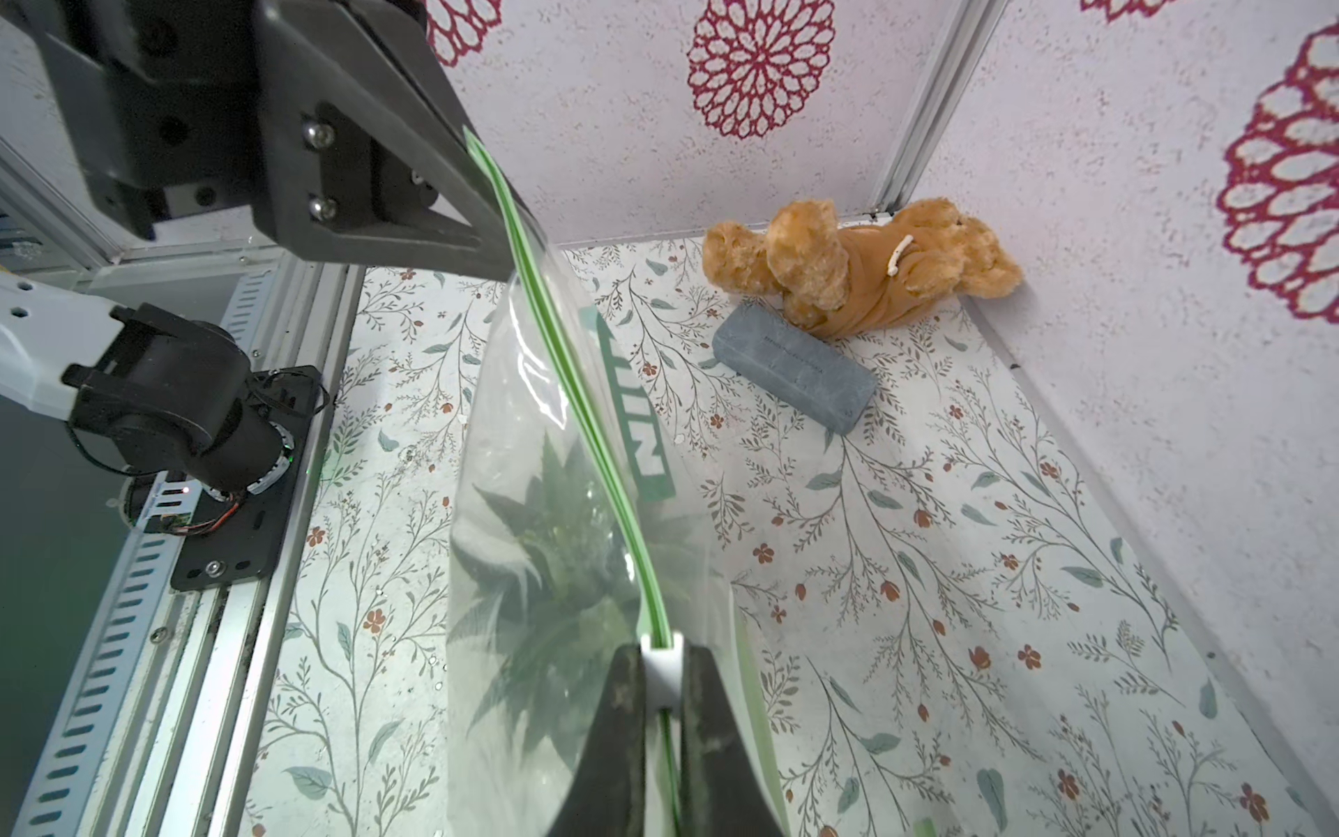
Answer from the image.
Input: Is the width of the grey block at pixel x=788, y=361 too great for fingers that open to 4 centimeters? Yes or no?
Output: yes
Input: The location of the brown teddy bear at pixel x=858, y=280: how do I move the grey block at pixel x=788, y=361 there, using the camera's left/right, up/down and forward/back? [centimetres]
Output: right 6.0 centimeters, up 7.0 centimeters and back 2.4 centimeters
